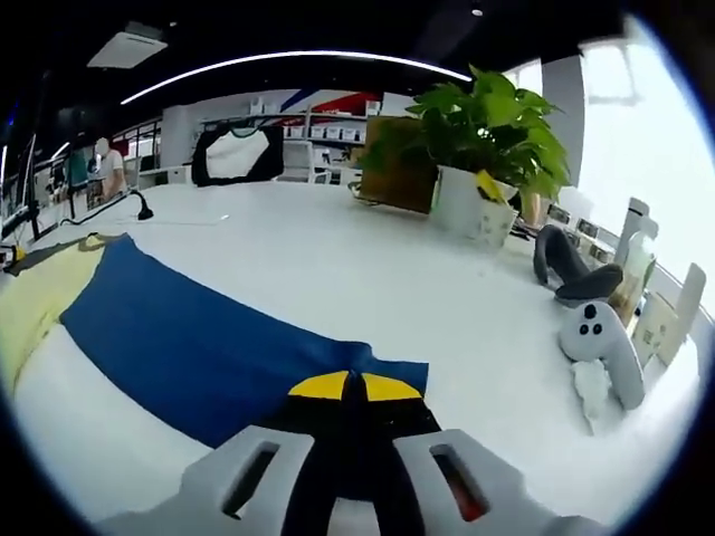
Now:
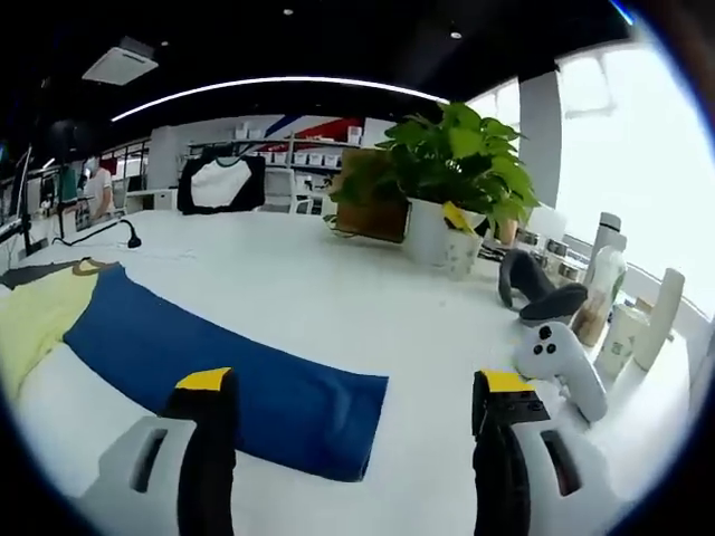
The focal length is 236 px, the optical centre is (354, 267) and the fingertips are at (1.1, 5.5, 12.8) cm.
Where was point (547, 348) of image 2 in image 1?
[594, 329]
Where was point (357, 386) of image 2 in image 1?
[394, 373]
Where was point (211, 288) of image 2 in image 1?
[227, 257]
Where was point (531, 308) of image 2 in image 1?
[567, 288]
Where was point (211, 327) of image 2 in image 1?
[226, 302]
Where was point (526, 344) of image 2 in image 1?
[570, 323]
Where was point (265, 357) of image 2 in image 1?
[289, 338]
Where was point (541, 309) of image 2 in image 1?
[579, 289]
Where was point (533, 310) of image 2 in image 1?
[571, 290]
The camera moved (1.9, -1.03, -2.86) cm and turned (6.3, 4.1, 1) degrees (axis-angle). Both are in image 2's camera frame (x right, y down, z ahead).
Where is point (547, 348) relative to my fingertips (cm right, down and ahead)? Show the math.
Match in image 1: (594, 329)
Lens distortion: too large to triangulate
Depth ≈ 15.5 cm
Right of the camera ≈ 18.1 cm
Down from the camera ≈ 7.7 cm
From the fingertips = (right, down, depth) - fingertips = (18.1, 7.7, 15.5) - (1.1, 5.5, 12.8) = (17.0, 2.2, 2.7) cm
Between the fingers? no
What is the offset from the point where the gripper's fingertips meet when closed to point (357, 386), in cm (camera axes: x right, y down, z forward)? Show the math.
Match in image 1: (394, 373)
Lens distortion: too large to triangulate
Depth ≈ 15.8 cm
Right of the camera ≈ 0.2 cm
Down from the camera ≈ 8.8 cm
From the fingertips = (right, down, depth) - fingertips = (0.2, 8.8, 15.8) - (1.1, 5.5, 12.8) = (-0.9, 3.3, 3.0) cm
Between the fingers? no
